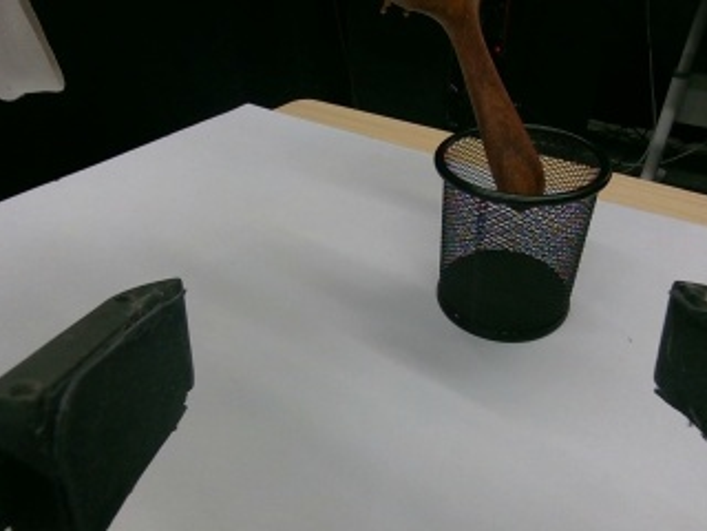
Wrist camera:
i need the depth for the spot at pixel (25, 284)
~0.356 m
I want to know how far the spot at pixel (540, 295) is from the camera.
~0.258 m
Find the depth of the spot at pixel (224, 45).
~1.062 m
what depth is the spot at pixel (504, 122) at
~0.244 m
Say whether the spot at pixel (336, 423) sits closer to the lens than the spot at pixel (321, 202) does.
yes
